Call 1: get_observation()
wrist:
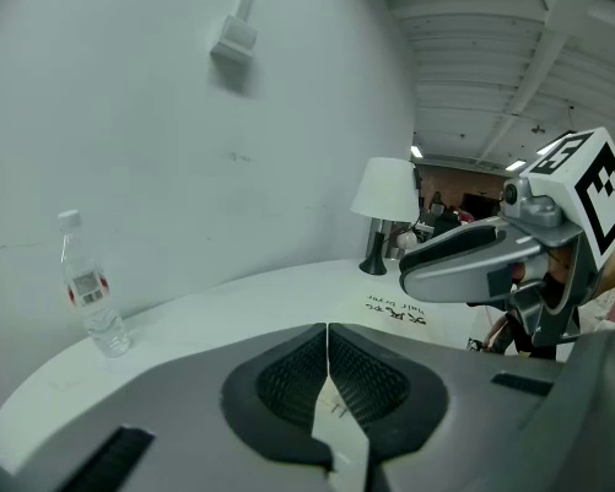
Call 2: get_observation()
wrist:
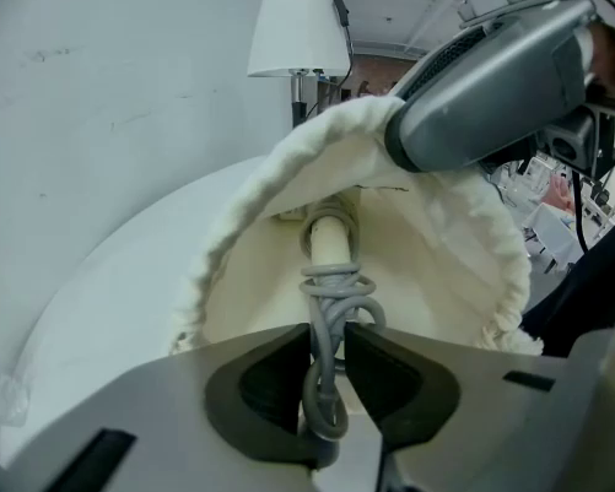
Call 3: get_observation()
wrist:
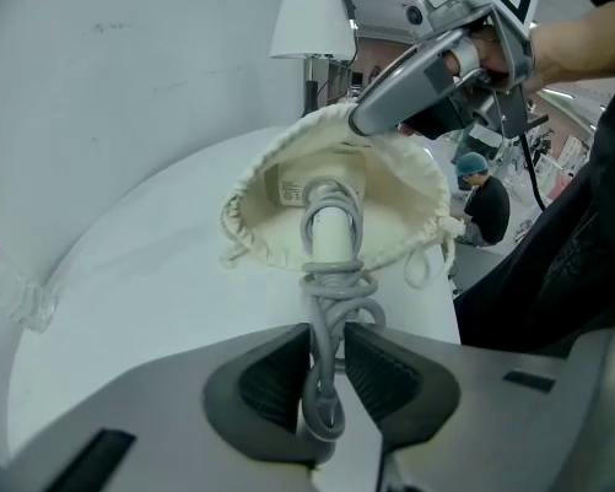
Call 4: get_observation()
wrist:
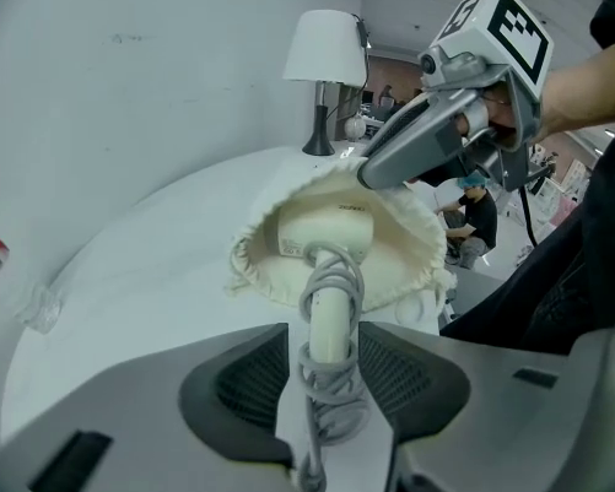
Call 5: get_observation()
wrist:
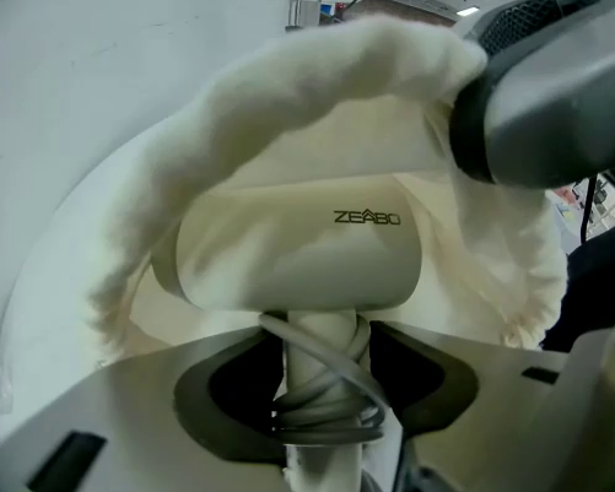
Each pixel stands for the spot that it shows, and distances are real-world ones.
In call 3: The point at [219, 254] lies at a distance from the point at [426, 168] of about 22cm.
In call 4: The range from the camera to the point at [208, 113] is 38cm.
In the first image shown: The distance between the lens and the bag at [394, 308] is 30cm.
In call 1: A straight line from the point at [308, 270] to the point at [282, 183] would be 28cm long.
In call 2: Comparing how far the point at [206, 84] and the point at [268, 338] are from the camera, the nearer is the point at [268, 338].
